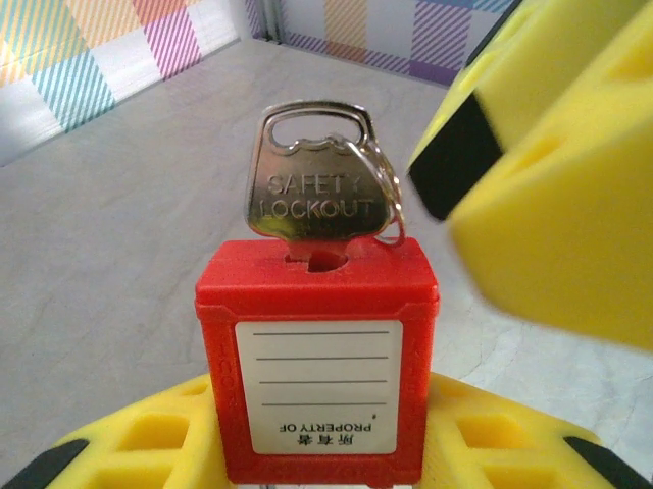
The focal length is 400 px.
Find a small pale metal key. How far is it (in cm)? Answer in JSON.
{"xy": [312, 195], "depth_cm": 6.7}
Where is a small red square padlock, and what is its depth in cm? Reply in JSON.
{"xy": [316, 357], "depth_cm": 6.3}
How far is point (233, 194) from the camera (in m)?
0.442
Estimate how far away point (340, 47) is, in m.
0.729
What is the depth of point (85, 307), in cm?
35.3
